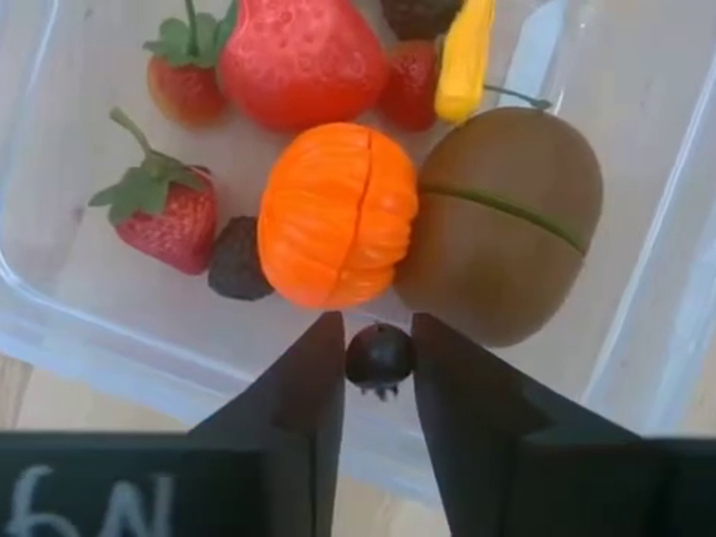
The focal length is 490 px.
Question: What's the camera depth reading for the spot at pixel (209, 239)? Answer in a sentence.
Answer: The spot at pixel (209, 239) lies at roughly 151 mm from the camera.

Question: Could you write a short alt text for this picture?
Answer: A dark gripper holds a small dark round object over a clear plastic container of fruit and toy-like produce.

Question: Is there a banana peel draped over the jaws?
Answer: No, there isn't.

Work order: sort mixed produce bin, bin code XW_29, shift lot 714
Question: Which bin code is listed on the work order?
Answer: XW_29

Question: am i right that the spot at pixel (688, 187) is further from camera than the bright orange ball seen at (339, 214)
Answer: Yes

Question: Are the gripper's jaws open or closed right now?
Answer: The jaws are closed around a small dark round object.

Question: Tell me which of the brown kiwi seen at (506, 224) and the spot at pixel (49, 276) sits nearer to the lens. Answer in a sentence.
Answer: In the comparison between the brown kiwi seen at (506, 224) and the spot at pixel (49, 276), the closer to the camera is the brown kiwi seen at (506, 224).

